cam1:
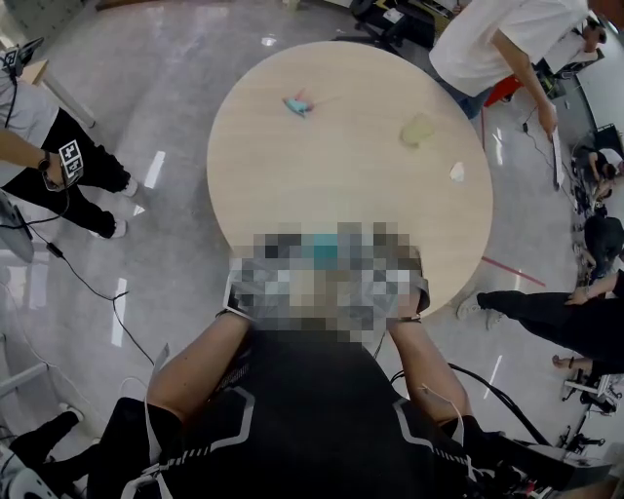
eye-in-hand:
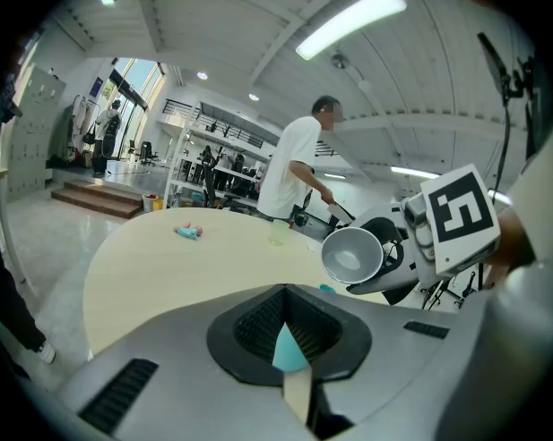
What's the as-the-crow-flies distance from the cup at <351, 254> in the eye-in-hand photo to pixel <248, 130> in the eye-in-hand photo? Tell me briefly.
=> I'd say 2665 millimeters.
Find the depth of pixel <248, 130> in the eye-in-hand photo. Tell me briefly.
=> The depth is 2152 millimeters.
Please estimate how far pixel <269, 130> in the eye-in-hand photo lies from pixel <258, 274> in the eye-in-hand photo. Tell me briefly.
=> 2253 millimeters or so.
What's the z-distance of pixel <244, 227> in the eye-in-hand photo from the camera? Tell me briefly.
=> 667 millimeters, roughly.
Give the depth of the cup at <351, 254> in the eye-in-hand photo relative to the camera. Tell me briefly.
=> I'd estimate 177 millimeters.
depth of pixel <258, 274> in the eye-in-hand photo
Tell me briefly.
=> About 358 millimeters.
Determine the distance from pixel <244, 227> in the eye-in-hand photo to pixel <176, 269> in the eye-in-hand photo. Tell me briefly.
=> The distance is about 425 millimeters.
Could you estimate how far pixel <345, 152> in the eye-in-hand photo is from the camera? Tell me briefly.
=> Close to 3409 millimeters.
